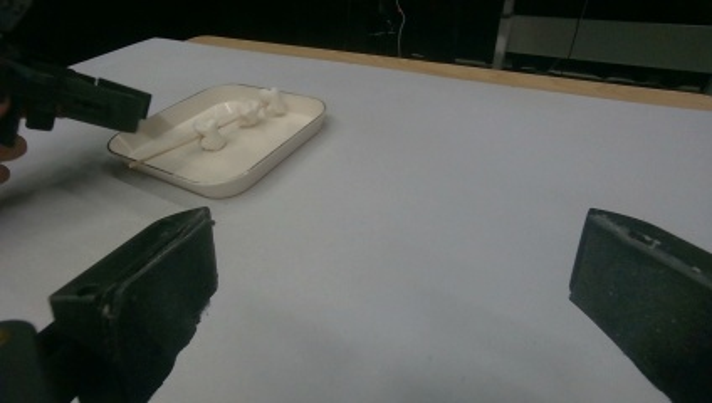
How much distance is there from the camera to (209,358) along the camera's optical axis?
0.567 ft

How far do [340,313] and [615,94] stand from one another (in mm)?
388

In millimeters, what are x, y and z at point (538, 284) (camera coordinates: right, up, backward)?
(98, -45, -194)

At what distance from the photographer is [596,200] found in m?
0.243

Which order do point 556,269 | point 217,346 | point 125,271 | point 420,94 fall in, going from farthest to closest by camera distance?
point 420,94
point 556,269
point 217,346
point 125,271

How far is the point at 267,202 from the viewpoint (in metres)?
0.262

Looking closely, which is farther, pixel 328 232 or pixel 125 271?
pixel 328 232

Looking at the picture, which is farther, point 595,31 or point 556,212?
point 595,31

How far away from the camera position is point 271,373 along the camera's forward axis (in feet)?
0.543

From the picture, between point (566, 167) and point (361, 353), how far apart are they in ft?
0.690

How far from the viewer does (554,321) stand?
0.177 m

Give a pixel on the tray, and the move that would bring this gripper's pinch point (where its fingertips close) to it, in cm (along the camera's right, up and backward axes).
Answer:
[281, 157], offset (-6.8, 4.2, -18.1)

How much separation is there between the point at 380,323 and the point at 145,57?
1.857ft

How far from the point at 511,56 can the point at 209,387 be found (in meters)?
1.758

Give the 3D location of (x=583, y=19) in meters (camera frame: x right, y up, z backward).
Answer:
(0.859, 0.685, -1.363)

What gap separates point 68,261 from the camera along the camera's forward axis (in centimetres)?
22.7

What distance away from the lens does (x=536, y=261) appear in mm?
206

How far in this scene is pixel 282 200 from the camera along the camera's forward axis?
262 millimetres
